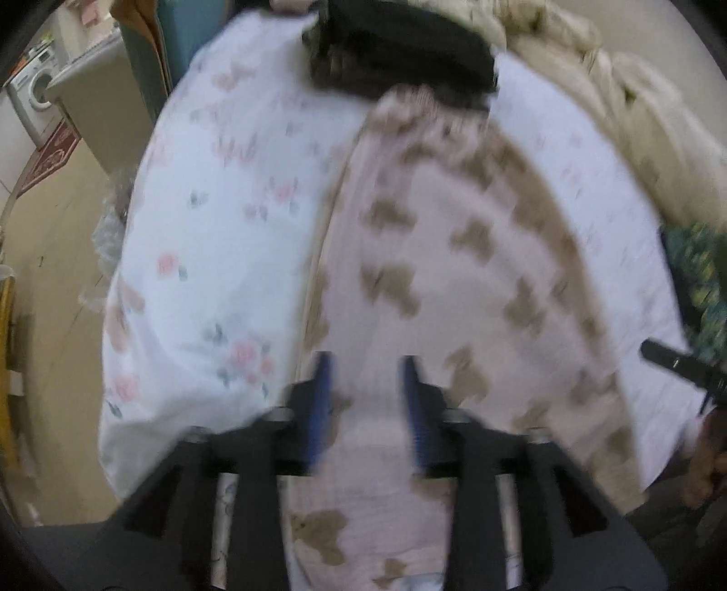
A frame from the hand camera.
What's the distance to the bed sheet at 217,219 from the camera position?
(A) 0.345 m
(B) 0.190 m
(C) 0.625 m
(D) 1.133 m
B
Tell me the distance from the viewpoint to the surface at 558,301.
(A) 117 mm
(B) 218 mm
B
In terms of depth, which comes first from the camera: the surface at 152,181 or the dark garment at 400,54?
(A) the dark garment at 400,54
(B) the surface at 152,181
B
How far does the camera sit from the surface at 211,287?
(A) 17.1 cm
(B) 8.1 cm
A
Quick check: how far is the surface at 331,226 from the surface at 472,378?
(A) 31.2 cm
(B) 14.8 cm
B
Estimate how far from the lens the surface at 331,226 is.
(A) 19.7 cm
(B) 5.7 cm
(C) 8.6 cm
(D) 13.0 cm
A
